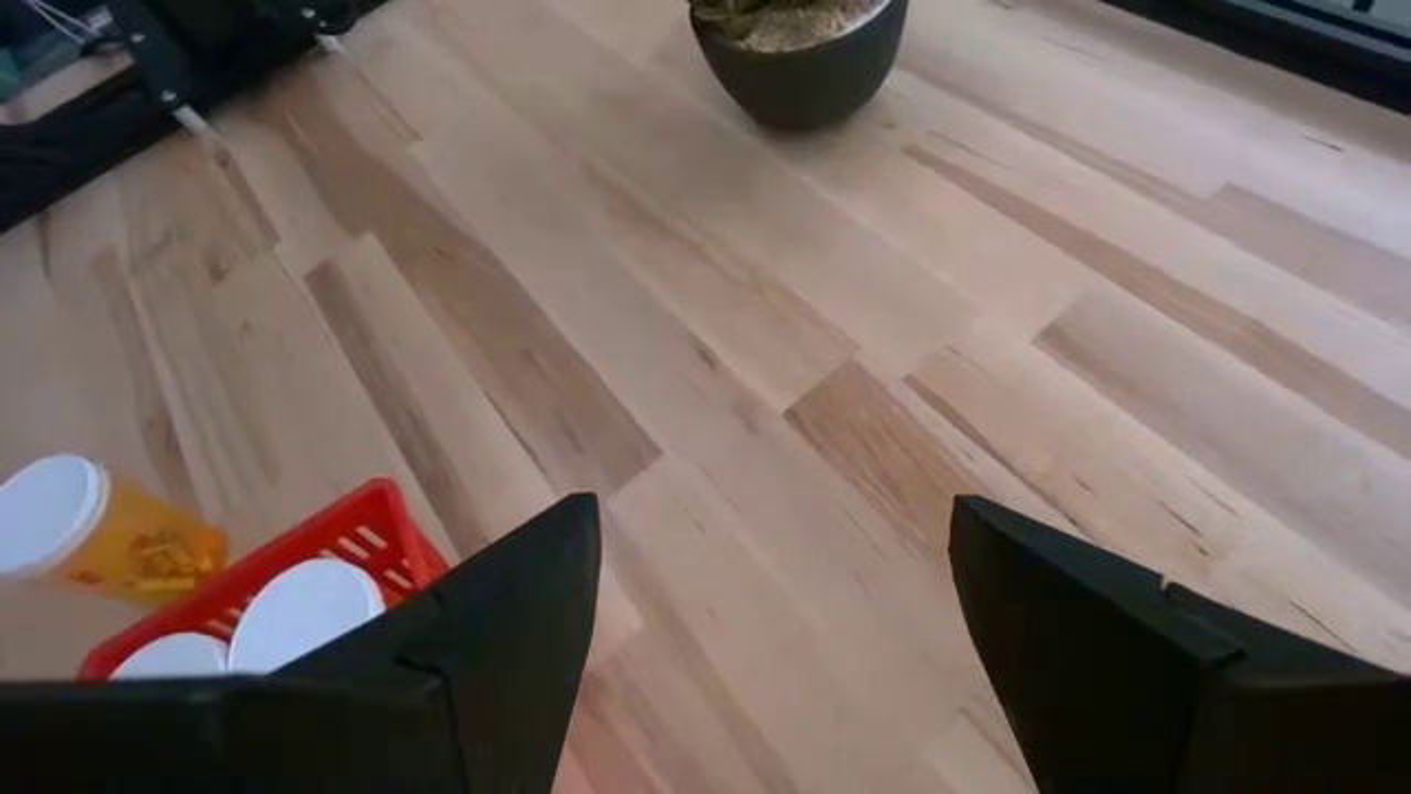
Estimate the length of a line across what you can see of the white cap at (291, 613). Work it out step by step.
Actual span ≈ 4.1 cm
Opposite edges: (233, 643), (367, 576)
Apparent span = sqrt((367 - 233)^2 + (643 - 576)^2) = 150 px
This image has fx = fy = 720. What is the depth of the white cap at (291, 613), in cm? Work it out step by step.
Distance from the camera = focal length * actual span / apparent span = 720 * 4.1 / 150 = 19.7 cm
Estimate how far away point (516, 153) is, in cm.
40.2
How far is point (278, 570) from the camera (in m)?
0.235
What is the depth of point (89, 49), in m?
0.588
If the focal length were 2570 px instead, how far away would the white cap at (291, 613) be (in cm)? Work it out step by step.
Distance from the camera = focal length * actual span / apparent span = 2570 * 4.1 / 150 = 70.2 cm
